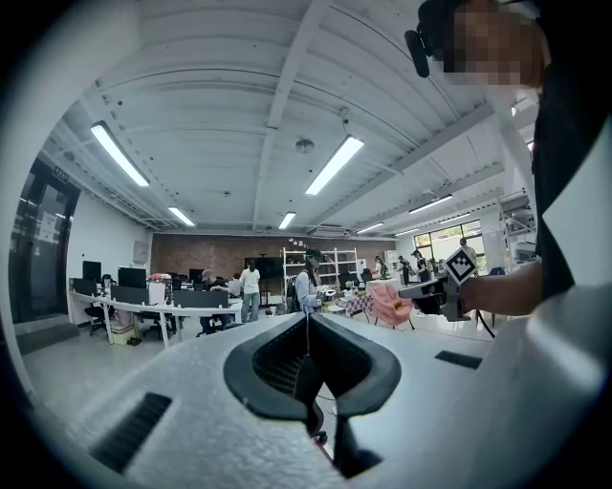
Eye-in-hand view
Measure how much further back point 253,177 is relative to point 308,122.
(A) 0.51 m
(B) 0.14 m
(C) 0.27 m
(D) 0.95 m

(D)

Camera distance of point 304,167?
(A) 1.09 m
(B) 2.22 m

(B)

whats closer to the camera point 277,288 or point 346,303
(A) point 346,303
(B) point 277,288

(A)

